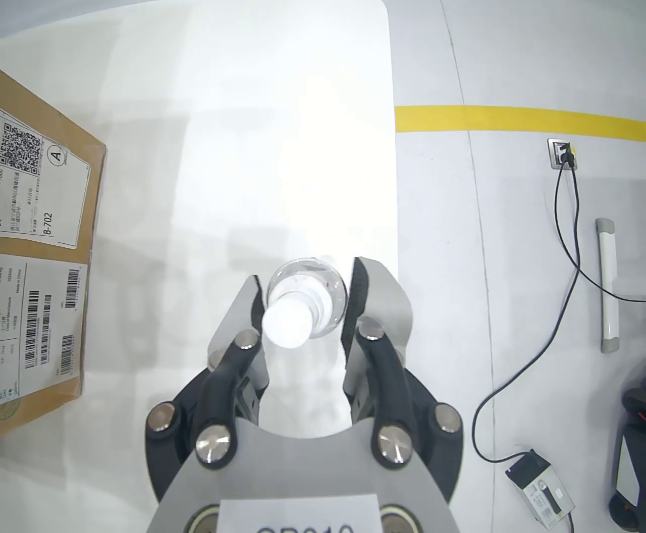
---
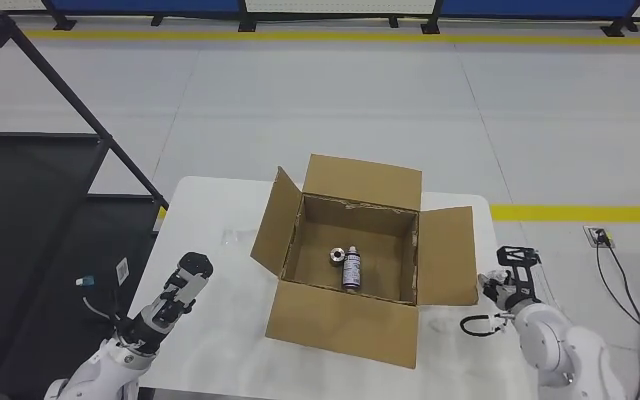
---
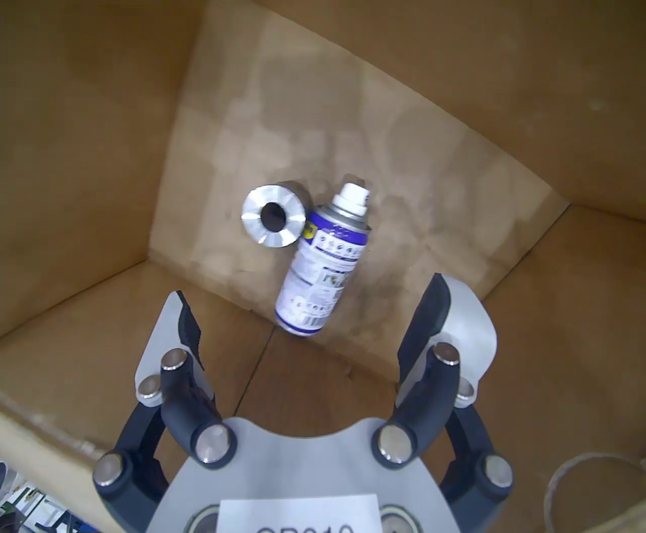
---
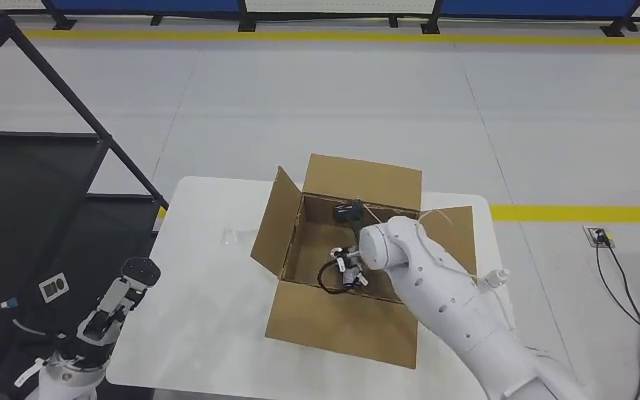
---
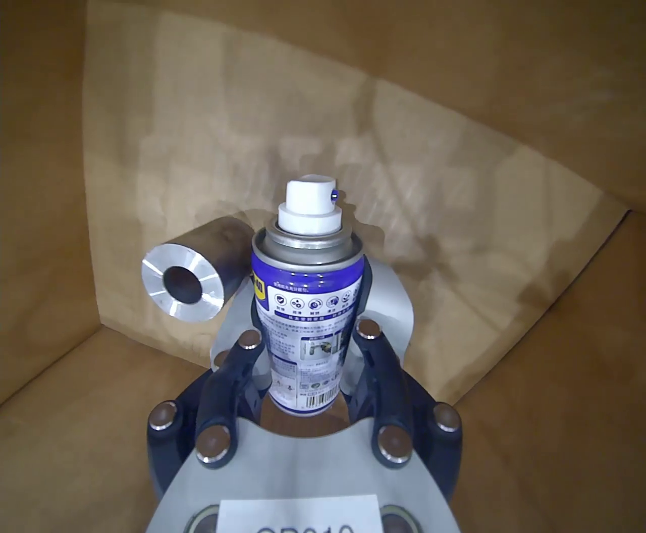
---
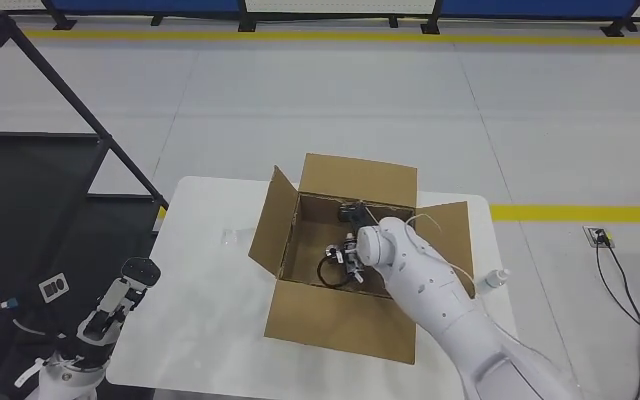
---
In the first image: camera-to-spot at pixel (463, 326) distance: 847 millimetres
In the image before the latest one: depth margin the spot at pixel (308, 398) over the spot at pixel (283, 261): 38 millimetres
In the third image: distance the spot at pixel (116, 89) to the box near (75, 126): 33 millimetres
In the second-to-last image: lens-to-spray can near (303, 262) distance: 112 millimetres
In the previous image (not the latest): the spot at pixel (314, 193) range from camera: 112 millimetres
